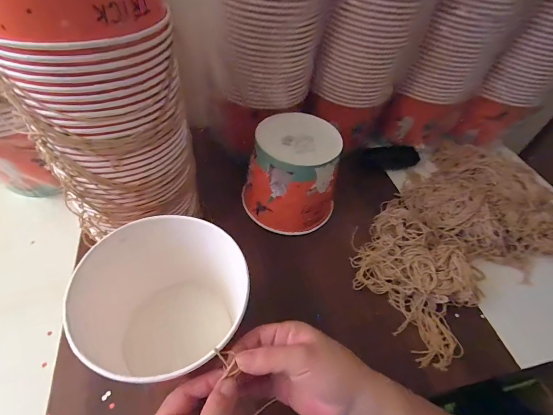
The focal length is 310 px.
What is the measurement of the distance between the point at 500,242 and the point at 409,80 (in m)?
0.31

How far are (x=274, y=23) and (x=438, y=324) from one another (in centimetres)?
47.9

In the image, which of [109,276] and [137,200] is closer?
[109,276]

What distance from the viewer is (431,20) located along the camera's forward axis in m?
0.48

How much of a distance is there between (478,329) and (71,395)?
520mm

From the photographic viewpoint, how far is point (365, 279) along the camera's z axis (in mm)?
453

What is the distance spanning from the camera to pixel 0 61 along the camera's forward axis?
24.7 cm

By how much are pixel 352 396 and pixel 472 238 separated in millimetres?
363

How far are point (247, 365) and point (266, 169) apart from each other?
0.870ft

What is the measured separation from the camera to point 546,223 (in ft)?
1.69

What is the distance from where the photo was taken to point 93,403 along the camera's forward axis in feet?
1.06

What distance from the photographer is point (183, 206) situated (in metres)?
0.43

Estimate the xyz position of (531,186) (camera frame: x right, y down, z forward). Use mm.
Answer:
(423, -35, 518)

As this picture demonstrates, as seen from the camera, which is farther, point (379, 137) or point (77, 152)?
point (379, 137)

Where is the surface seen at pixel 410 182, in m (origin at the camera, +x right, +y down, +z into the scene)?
(0.261, -0.048, 0.603)

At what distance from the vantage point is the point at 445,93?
55.4cm

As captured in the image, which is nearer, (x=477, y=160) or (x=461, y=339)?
(x=461, y=339)

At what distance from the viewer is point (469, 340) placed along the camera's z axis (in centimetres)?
43.3

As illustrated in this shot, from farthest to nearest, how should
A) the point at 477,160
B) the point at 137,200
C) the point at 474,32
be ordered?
the point at 477,160 > the point at 474,32 > the point at 137,200

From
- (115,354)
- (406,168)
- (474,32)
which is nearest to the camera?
(115,354)

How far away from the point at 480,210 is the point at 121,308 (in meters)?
0.52

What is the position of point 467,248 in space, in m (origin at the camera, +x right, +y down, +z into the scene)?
(0.304, 0.065, 0.494)

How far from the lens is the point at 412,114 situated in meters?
0.58
